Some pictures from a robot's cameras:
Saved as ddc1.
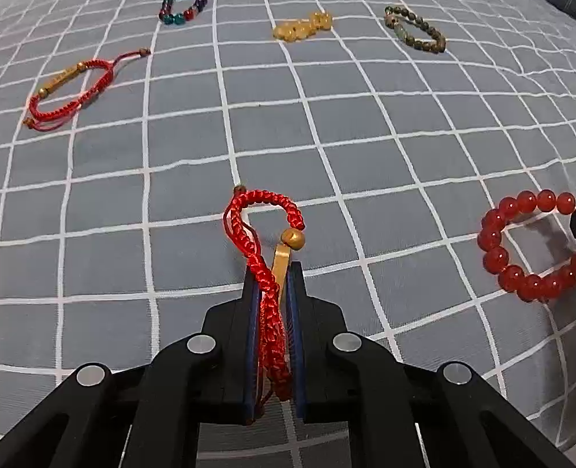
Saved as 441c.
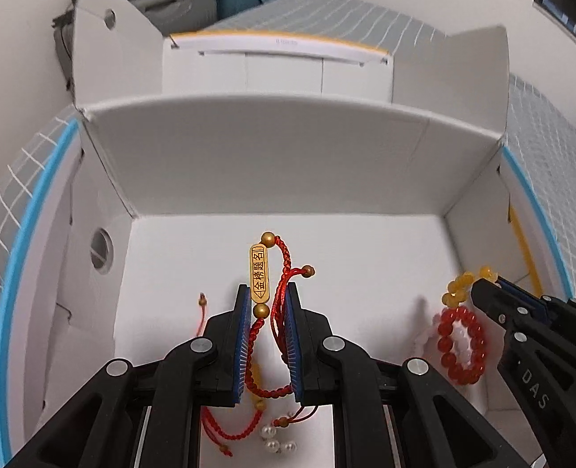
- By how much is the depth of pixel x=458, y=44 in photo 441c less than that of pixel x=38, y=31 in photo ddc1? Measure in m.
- 0.045 meters.
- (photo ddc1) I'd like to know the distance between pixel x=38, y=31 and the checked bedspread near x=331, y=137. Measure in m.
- Approximately 0.322 meters.
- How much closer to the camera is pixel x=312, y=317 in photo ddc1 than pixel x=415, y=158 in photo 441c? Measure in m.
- 0.103 meters.
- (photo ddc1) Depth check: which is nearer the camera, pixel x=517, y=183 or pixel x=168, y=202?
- Pixel x=168, y=202.
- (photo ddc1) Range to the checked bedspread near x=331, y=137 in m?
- Approximately 0.201 meters.
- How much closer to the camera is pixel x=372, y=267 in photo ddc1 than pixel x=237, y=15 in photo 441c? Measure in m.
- 0.459 meters.
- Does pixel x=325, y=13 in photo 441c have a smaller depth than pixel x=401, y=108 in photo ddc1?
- No.
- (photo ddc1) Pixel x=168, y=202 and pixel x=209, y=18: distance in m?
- Approximately 0.192 meters.
